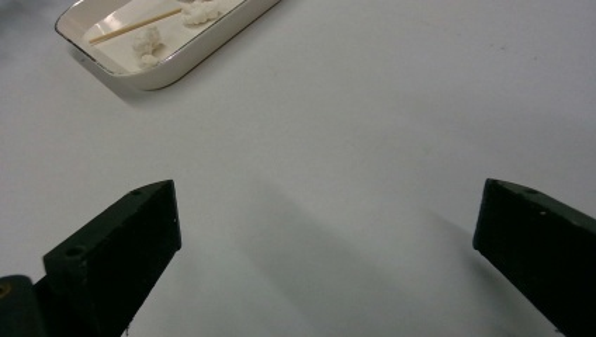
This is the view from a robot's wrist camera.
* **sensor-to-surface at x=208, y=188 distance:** 14 cm
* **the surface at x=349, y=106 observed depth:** 15 cm
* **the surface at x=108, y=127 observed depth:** 18 cm
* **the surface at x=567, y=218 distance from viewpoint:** 6 cm
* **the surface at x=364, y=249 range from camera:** 11 cm
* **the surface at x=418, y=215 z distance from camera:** 11 cm
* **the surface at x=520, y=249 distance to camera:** 7 cm
